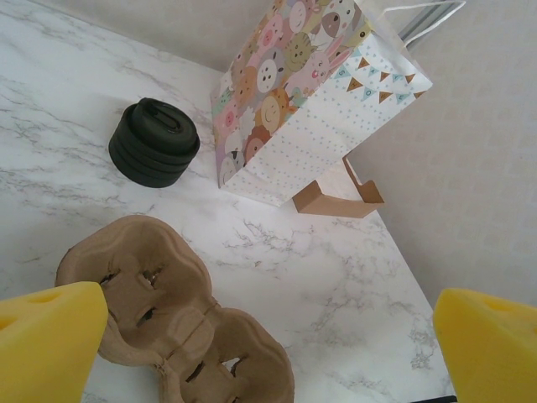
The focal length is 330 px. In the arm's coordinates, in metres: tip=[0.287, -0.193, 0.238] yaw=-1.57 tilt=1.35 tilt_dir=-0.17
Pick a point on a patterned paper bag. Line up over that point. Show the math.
Patterned paper bag: at (310, 101)
Going straight down, the gripper lands: below the picture
Gap right in the picture ≈ 0.086 m
Gap up in the picture ≈ 0.279 m
Picture right, in the arm's axes = (cos(yaw), sin(yaw)) = (cos(-1.57), sin(-1.57)) = (0.001, -1.000)
Picture up, in the arm's axes = (-sin(yaw), cos(yaw)) = (1.000, 0.001)
Move = gap right × picture right + gap up × picture up = 0.086 × (0.001, -1.000) + 0.279 × (1.000, 0.001) = (0.279, -0.086) m
Target = tip + move = (0.287, -0.193) + (0.279, -0.086) = (0.566, -0.279) m
Length of the move = √(0.279² + (-0.086)²) = 0.292 m
Lined up already (within 0.02 m)? 0.292 ≥ 0.02, so no
